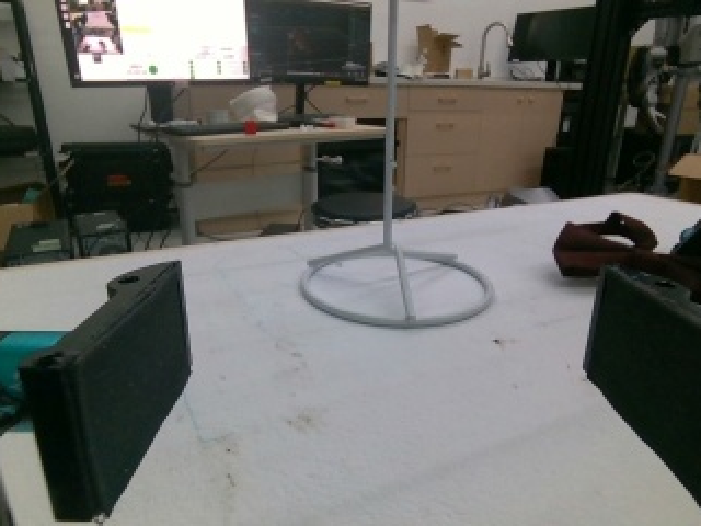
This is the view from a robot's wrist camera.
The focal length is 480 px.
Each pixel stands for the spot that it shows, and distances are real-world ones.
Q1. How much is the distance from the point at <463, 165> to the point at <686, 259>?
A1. About 9.7ft.

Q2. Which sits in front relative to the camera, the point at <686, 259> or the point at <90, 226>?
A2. The point at <686, 259>.

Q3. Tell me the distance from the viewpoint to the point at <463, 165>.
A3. About 10.5ft.

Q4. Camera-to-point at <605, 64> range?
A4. About 4.6ft.

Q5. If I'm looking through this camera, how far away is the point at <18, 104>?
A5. About 8.6ft.

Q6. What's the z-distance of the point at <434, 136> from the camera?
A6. About 10.0ft.

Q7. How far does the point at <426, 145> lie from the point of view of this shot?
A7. About 10.0ft.

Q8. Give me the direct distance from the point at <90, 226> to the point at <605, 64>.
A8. About 5.6ft.

